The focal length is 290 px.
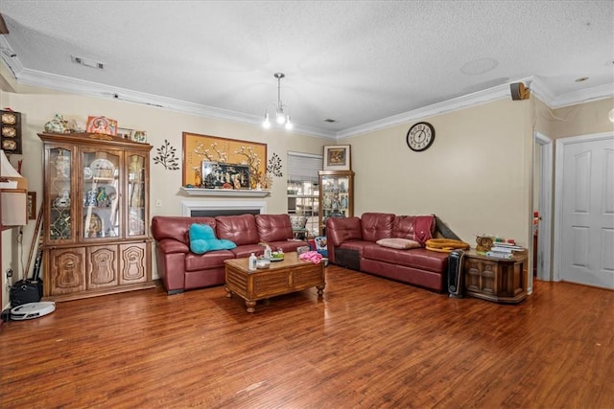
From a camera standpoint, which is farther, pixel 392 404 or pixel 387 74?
pixel 387 74

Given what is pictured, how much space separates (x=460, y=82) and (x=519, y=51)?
0.85 meters

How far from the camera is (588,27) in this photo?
2.51 metres

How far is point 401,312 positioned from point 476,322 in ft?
2.28

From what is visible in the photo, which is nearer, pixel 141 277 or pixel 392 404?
pixel 392 404

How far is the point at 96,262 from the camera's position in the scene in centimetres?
356

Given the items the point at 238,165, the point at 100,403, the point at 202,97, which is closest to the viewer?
the point at 100,403

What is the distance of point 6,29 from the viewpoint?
8.35 ft

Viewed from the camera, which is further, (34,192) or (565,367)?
(34,192)

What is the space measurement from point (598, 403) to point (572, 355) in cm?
60

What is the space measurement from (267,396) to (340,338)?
895mm

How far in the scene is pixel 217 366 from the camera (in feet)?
6.85

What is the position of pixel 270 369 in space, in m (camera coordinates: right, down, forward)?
(-0.26, 1.16, 2.05)

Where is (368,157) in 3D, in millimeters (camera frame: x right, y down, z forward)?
(1237, -940, 5840)

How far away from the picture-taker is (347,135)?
6316 mm

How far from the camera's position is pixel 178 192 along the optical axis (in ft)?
15.1

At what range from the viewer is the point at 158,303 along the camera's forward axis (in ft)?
11.0

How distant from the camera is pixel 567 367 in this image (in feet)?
6.86

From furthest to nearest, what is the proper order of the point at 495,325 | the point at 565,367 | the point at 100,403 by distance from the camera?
the point at 495,325 → the point at 565,367 → the point at 100,403

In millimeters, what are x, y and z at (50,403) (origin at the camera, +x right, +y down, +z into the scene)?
(-1495, 1162, 1701)

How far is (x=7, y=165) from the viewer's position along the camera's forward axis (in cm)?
260

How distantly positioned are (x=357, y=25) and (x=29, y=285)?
4.25 metres

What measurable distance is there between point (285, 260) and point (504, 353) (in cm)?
227
